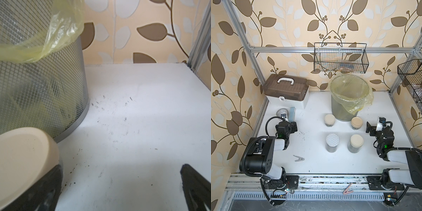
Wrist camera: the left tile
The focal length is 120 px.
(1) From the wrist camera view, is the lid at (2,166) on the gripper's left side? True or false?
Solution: True
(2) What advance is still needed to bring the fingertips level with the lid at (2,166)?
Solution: I'd say 15 mm.
